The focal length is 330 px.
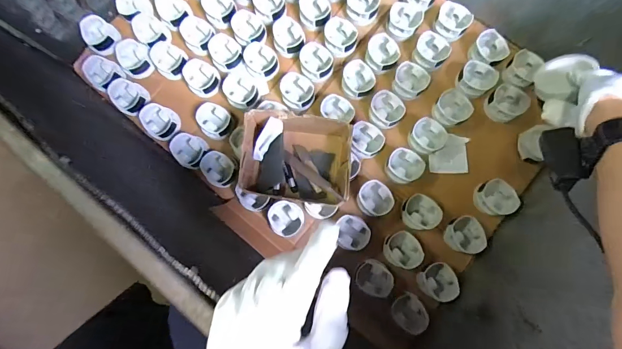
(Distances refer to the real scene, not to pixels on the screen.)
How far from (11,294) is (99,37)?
2.754ft

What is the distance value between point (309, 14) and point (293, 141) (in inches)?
12.58

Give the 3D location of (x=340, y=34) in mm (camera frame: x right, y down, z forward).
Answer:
(69, -326, 772)

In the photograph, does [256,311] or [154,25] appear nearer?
[256,311]

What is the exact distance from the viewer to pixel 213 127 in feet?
2.468

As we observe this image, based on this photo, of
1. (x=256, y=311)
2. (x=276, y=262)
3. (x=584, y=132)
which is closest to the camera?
(x=256, y=311)

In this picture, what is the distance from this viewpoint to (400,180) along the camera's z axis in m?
0.725

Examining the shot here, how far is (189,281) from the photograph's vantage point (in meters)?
0.292

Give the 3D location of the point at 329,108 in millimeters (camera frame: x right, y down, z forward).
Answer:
(44, -153, 761)

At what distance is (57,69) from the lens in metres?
0.722

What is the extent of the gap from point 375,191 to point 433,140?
17.7cm

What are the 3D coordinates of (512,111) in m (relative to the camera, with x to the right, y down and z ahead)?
(0.447, -0.140, 0.734)

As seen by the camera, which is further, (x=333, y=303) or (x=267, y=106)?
(x=267, y=106)

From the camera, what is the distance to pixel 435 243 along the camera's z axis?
723 mm

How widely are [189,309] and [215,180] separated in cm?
46.8

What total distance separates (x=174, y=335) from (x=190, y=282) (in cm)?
19.1

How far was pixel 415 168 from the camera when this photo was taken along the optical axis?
0.747 m

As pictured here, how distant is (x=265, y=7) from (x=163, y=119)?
0.359 meters

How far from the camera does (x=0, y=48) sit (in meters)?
0.559

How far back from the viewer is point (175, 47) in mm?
787

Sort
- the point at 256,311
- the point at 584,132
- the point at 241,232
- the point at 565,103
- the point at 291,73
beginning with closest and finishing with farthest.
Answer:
the point at 256,311 → the point at 584,132 → the point at 565,103 → the point at 241,232 → the point at 291,73

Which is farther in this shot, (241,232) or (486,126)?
(486,126)

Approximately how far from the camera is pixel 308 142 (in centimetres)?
70.2
